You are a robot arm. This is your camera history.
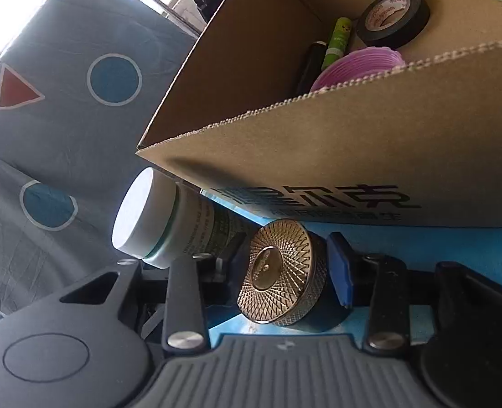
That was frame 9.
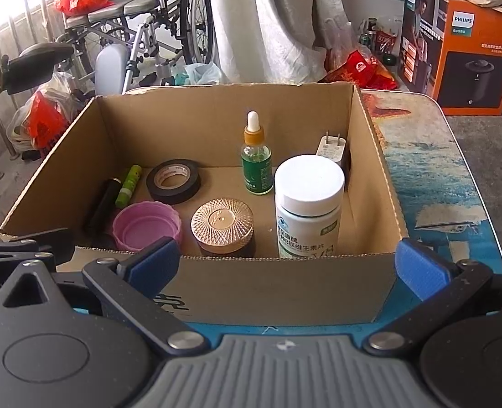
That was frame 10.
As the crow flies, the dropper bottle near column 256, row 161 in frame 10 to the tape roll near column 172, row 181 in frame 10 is 0.122 meters.
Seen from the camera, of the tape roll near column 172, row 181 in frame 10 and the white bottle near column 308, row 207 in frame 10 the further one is the tape roll.
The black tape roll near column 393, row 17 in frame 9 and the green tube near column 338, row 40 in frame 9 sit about 0.061 meters from each other.
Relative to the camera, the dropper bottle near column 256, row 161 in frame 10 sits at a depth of 0.380 meters.
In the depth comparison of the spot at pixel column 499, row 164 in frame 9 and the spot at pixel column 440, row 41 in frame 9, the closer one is the spot at pixel column 499, row 164 in frame 9.
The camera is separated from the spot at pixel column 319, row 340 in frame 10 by 0.060 meters.
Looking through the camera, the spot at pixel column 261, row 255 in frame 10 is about 0.353 meters away.
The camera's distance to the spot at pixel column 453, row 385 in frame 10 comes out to 0.042 meters.
